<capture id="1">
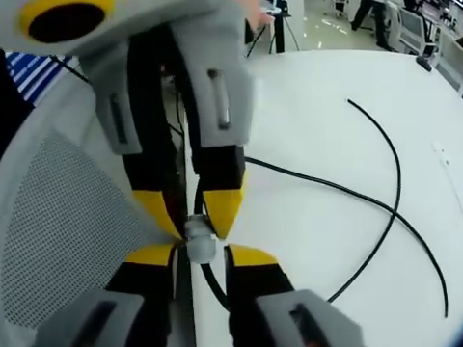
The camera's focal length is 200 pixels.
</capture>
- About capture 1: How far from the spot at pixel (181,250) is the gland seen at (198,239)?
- 18.1cm.
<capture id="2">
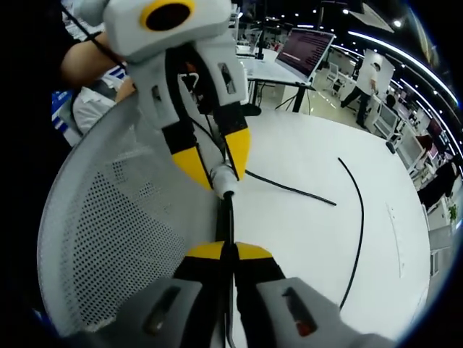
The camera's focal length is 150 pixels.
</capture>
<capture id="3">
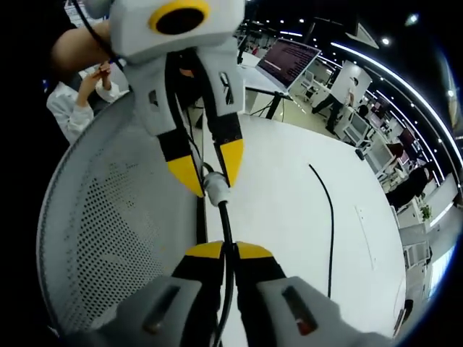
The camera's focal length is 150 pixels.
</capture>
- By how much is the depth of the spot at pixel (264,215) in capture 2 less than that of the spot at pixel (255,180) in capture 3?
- 9.9cm.
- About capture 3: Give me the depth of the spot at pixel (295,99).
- 379.4cm.
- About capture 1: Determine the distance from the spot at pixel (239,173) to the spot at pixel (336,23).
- 448.1cm.
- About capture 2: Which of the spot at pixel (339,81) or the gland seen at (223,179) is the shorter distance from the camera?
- The gland seen at (223,179).
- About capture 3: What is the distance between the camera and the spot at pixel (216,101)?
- 10.1cm.
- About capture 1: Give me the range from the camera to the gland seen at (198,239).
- 11.6cm.
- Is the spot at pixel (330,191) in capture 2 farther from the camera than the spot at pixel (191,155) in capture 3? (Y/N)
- Y.
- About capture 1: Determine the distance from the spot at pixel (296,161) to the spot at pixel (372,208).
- 15.6cm.
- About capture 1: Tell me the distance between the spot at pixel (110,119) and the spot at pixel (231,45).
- 7.1cm.
